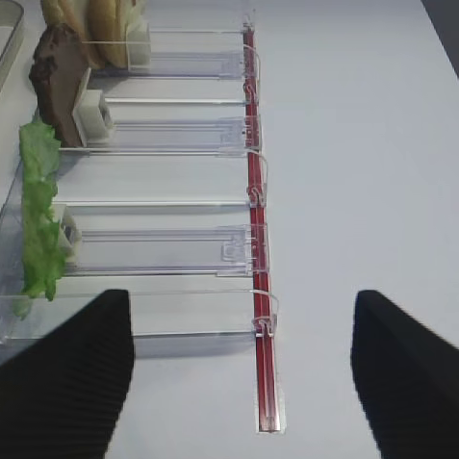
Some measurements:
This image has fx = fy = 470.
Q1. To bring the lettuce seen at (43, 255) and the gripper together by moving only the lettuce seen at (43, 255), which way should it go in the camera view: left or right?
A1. right

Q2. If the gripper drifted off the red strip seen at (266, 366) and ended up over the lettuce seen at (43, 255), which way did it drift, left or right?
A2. left

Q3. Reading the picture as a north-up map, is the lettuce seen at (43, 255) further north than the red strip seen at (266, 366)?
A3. yes

